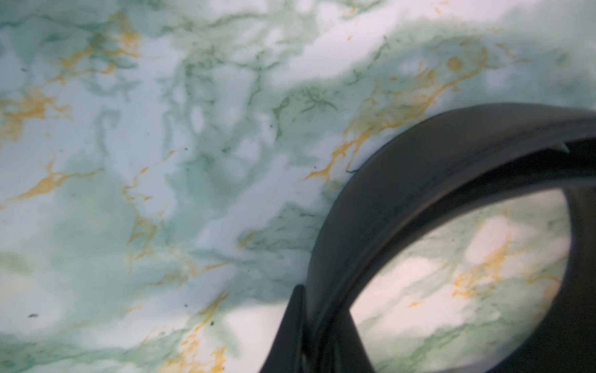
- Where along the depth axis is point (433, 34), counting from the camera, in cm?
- Point (433, 34) sits about 6.9 centimetres away.
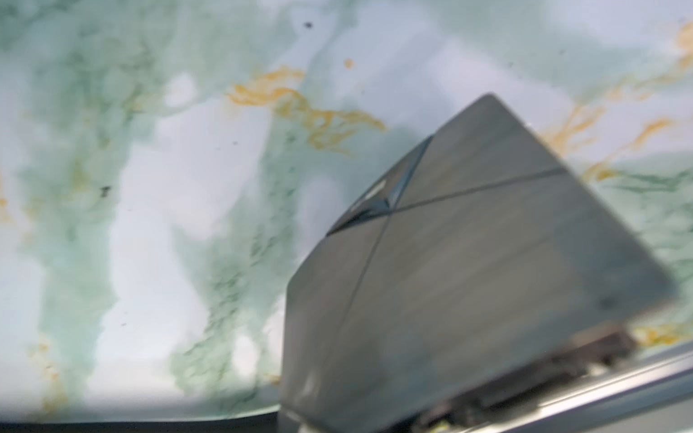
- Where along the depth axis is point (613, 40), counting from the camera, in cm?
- Point (613, 40) sits about 7.0 centimetres away.
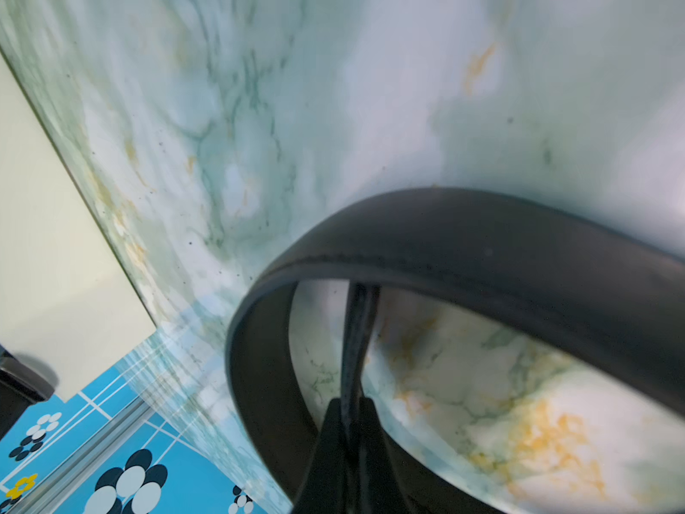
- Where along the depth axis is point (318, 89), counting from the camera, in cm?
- Point (318, 89) sits about 7.0 centimetres away.
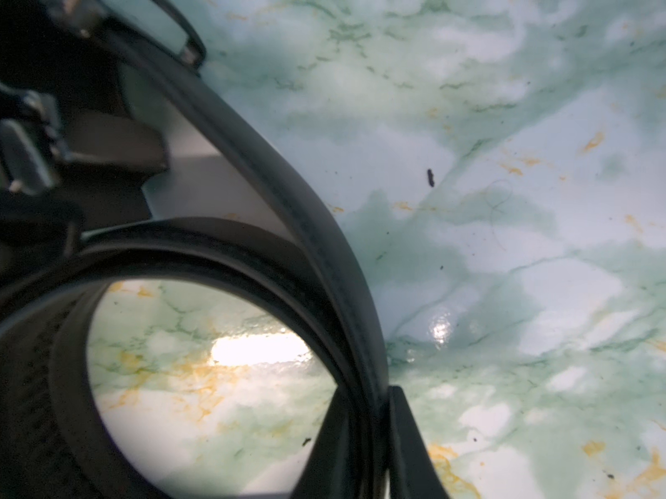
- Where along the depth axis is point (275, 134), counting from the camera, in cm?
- Point (275, 134) sits about 10.2 centimetres away.
